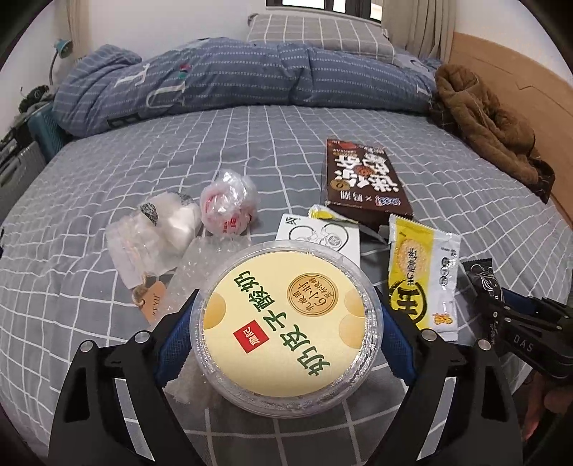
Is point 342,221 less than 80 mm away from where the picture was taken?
No.
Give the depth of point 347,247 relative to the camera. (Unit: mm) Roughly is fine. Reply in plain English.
Point 347,247 appears at a camera distance of 173 mm.
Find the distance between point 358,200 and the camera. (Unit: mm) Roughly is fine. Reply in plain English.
The image puts point 358,200 at a depth of 201 mm.
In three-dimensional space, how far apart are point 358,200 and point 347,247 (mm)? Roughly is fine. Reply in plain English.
The straight-line distance between point 358,200 and point 347,247 is 55 mm.
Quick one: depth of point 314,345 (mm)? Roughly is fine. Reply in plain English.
The camera sees point 314,345 at a depth of 79 mm.
